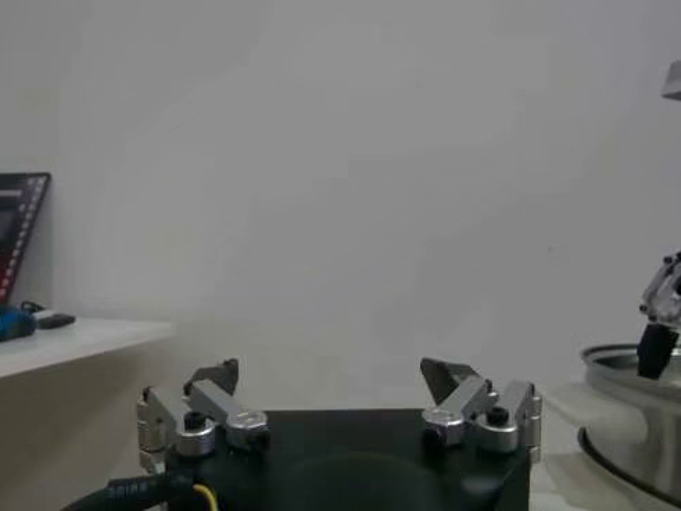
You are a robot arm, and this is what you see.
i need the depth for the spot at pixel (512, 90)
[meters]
0.659 m.
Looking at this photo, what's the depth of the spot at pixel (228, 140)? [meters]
0.698 m.
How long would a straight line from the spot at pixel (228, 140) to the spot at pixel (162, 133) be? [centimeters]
11.1 cm.
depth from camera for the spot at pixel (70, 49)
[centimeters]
73.0 cm.
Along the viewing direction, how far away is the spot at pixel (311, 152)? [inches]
26.9 in.
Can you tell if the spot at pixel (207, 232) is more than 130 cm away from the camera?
No.
